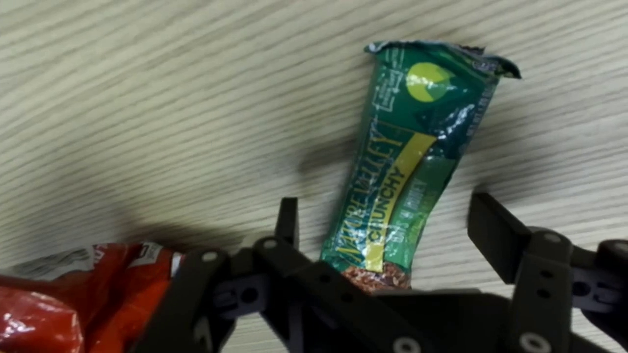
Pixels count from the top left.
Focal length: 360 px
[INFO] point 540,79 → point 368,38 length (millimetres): 67
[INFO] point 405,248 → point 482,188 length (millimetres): 44
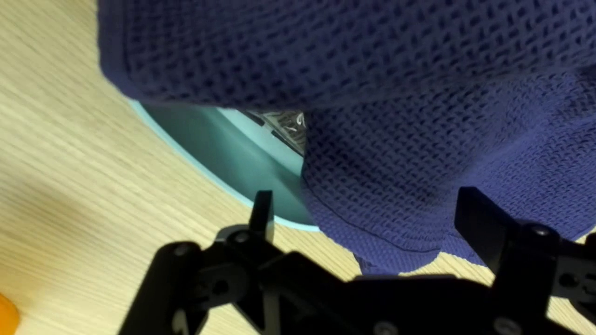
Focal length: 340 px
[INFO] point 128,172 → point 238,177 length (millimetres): 68
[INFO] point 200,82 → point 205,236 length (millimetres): 159
